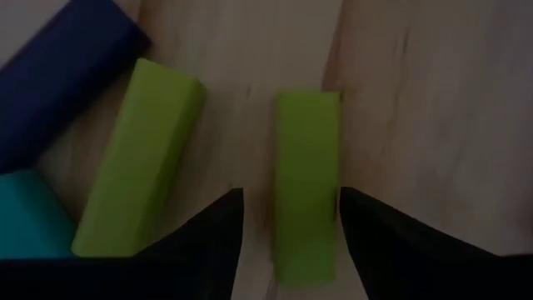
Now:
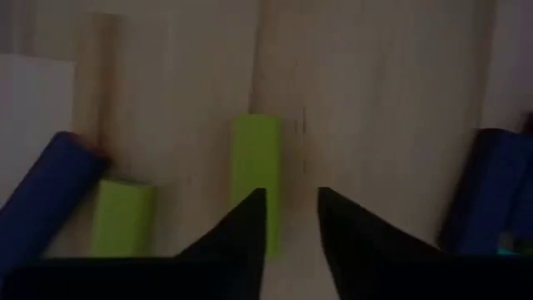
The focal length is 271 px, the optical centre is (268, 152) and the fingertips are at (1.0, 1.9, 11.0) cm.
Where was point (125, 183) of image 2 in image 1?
[168, 67]
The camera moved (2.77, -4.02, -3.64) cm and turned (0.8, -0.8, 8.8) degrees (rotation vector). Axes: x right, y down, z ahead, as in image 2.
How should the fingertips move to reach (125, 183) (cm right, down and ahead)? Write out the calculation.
In image 1: (168, 67)
Lens distortion: small
With the camera's turn undone = (168, 67) rotated by (-0.8, 0.8, -8.8) degrees = (161, 87)
Parallax in y = 87 - 183 = -96 px
Pixels from centre = 87 - 152 = -65 px
Depth = (focal length × move down - pixels from centre × move ahead) / parallax = (271 × (-4.02) - (-65) × (-3.64)) / (-96) = (-1089.42 - 236.6) / (-96) = -1326.02 / (-96) = 13.8 cm
Right of the camera = (x - centre x) × depth / focal length = (125 - 268) × 13.8 / 271 = -7.3 cm
Down from the camera = (y - centre y) × depth / focal length = (183 - 152) × 13.8 / 271 = 1.6 cm
From the fingertips = (right, down, depth) - fingertips = (-7.3, 1.6, 13.8) - (1.0, 1.9, 11.0) = (-8.3, -0.3, 2.8) cm
If I closed now, would that point be between the fingertips? no
